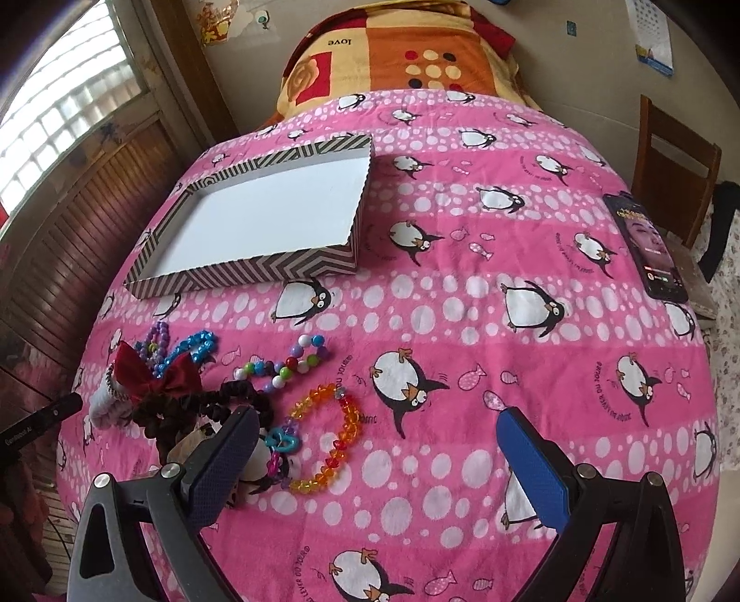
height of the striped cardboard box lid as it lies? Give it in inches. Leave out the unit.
1.2
